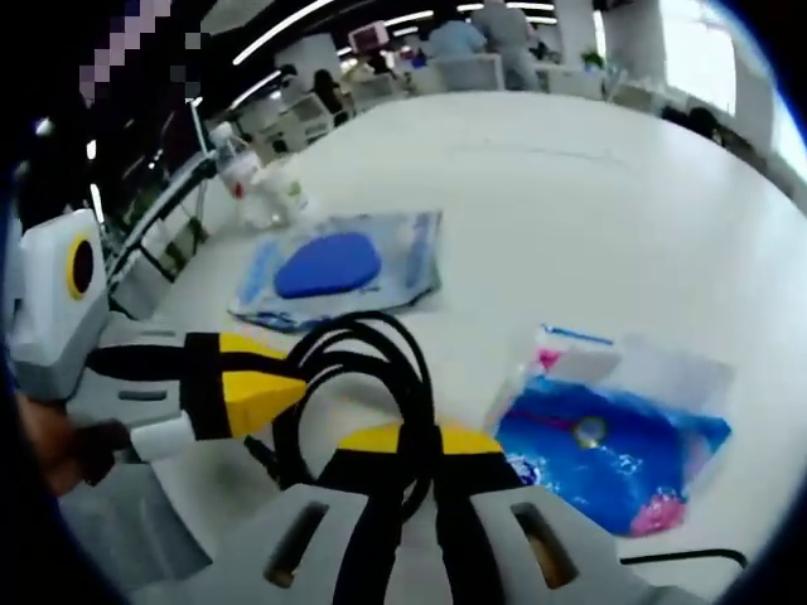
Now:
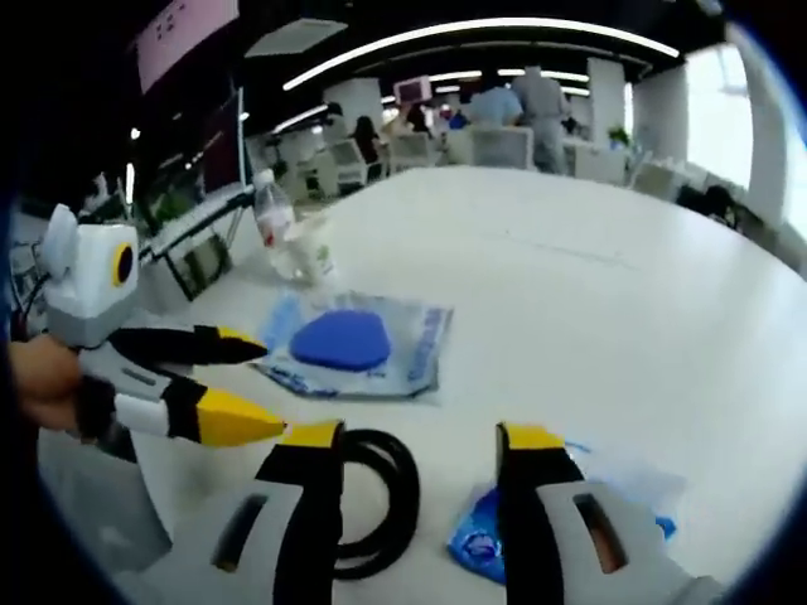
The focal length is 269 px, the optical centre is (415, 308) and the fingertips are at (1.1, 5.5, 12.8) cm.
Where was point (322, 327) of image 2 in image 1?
[304, 257]
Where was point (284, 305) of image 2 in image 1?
[262, 250]
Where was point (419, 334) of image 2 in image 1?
[409, 240]
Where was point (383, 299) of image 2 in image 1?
[367, 216]
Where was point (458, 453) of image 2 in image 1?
[474, 359]
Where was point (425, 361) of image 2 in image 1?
[421, 264]
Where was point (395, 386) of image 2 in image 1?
[392, 296]
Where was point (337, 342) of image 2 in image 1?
[322, 268]
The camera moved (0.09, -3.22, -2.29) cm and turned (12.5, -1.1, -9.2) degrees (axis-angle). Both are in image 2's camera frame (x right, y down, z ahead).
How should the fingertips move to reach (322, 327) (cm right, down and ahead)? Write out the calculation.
Match in image 1: (304, 257)
Lens distortion: too large to triangulate
Estimated depth ≈ 27.8 cm
Right of the camera ≈ -10.1 cm
Down from the camera ≈ 2.1 cm
Offset = (right, down, depth) − fingertips = (-10.1, 2.1, 27.8) − (1.1, 5.5, 12.8) = (-11.2, -3.4, 15.0) cm
Would the fingertips close on that exact spot? no
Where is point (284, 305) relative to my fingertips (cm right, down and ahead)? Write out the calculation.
Match in image 1: (262, 250)
Lens distortion: too large to triangulate
Estimated depth ≈ 30.5 cm
Right of the camera ≈ -16.2 cm
Down from the camera ≈ -0.3 cm
Offset = (right, down, depth) − fingertips = (-16.2, -0.3, 30.5) − (1.1, 5.5, 12.8) = (-17.3, -5.8, 17.7) cm
Would the fingertips close on that exact spot? no
